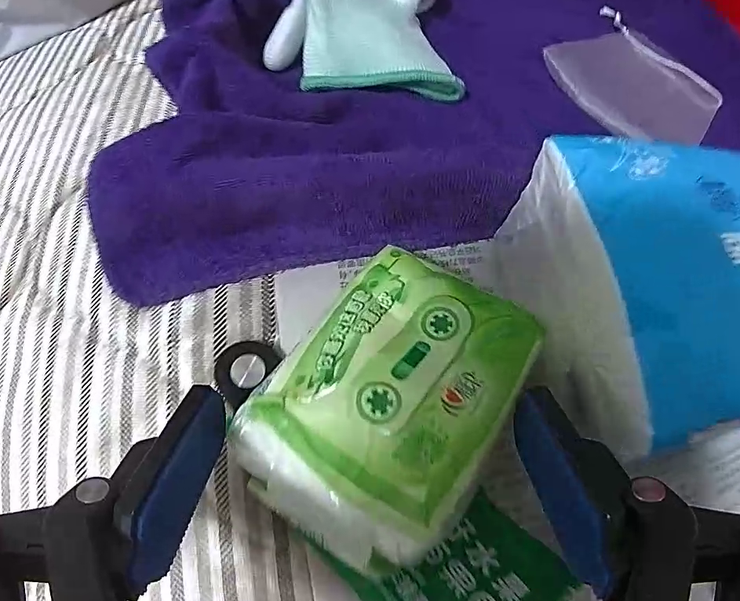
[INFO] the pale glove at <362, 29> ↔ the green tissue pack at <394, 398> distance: 6.1 inches
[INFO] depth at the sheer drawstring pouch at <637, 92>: 8.2 inches
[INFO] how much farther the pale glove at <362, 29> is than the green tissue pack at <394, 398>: 3.0 inches
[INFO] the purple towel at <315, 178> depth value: 5.3 inches
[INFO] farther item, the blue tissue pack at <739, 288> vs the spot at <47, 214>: the spot at <47, 214>
